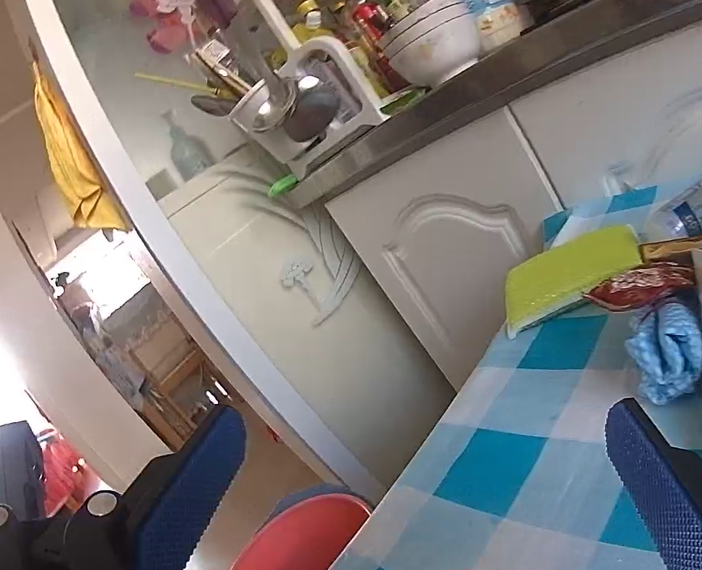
Is the red wrapper at pixel (638, 284) nearer to the camera than the yellow-green sponge at pixel (565, 273), or the other way round? Format: JSON -> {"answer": "red wrapper"}
Estimate how far from the lens the spot at pixel (302, 249) is. Give it in cm. No need to be exact. Format: JSON -> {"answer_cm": 85}
Which is closer to where the photo was taken from, the dish rack at pixel (311, 77) or the blue cloth at pixel (671, 353)? Format: JSON -> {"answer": "blue cloth"}
Estimate how far from the lens the spot at pixel (496, 546) is. Give it in cm. No need to be exact. Format: JSON -> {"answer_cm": 19}
How much distance separates the camera from the steel counter at pixel (639, 7)? Give it in cm. No need to be exact. Format: JSON -> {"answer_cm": 27}
